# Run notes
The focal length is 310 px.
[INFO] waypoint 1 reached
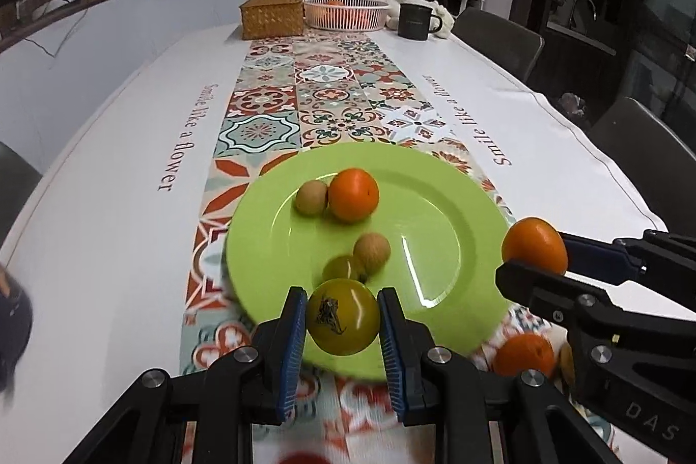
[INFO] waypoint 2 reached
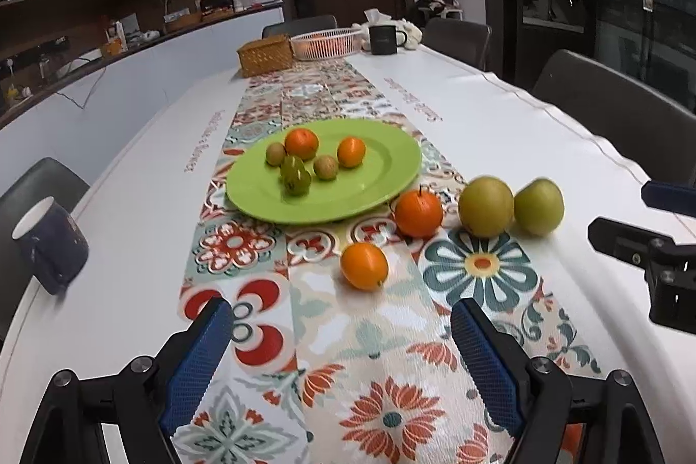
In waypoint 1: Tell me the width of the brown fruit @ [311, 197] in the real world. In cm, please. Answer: Around 2.6 centimetres.
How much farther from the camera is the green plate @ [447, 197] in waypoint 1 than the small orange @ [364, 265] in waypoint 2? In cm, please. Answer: 5.6 centimetres.
